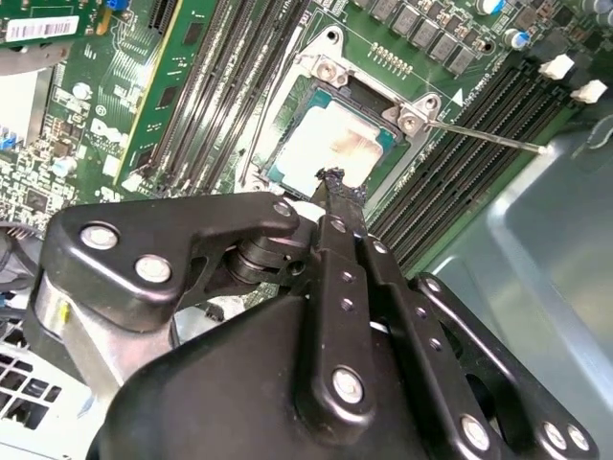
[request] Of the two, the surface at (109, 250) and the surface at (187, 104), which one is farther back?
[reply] The surface at (187, 104).
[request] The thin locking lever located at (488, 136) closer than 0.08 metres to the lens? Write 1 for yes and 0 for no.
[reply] 0
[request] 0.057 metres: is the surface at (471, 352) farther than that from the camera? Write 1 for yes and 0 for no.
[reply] 1
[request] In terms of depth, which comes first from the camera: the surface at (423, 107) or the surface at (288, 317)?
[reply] The surface at (288, 317).
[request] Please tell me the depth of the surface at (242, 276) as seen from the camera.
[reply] 0.109 metres.
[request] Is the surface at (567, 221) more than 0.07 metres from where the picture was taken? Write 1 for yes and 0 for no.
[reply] 1
